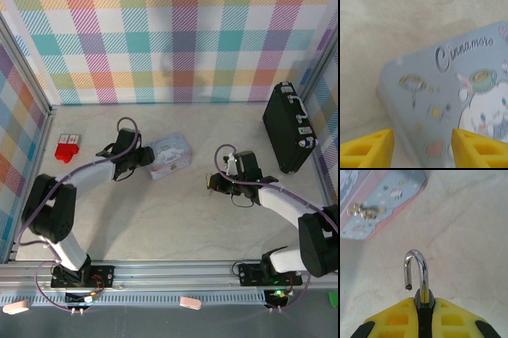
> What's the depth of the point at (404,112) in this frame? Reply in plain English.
The point at (404,112) appears at a camera distance of 10.2 cm.
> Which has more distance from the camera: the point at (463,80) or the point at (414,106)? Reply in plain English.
When the point at (414,106) and the point at (463,80) are compared by camera distance, the farther is the point at (463,80).
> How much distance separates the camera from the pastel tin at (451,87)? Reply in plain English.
The pastel tin at (451,87) is at a depth of 12.1 cm.
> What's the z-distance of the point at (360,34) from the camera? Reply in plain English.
From the viewpoint of this photo, the point at (360,34) is 17.3 cm away.
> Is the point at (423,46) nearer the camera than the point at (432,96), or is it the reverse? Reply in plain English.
Between the point at (432,96) and the point at (423,46), the nearer to the camera turns out to be the point at (432,96).
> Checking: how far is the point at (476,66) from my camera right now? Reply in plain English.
The depth at the point at (476,66) is 13.5 cm.
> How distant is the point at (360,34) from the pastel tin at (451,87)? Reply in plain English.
The distance separating the pastel tin at (451,87) and the point at (360,34) is roughly 13.5 cm.
